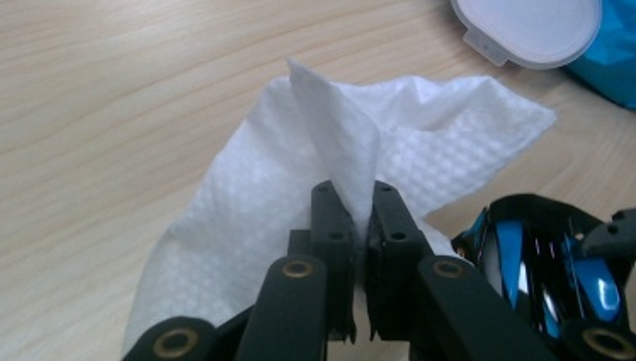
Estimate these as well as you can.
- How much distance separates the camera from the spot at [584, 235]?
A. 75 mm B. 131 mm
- B
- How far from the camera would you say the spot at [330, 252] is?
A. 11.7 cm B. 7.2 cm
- B
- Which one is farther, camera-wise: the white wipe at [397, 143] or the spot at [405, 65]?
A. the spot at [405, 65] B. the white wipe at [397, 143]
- A
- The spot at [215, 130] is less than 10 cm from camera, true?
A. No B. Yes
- A
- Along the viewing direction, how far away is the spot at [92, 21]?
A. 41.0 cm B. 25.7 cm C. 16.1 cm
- C
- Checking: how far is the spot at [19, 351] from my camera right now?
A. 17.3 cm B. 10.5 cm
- B
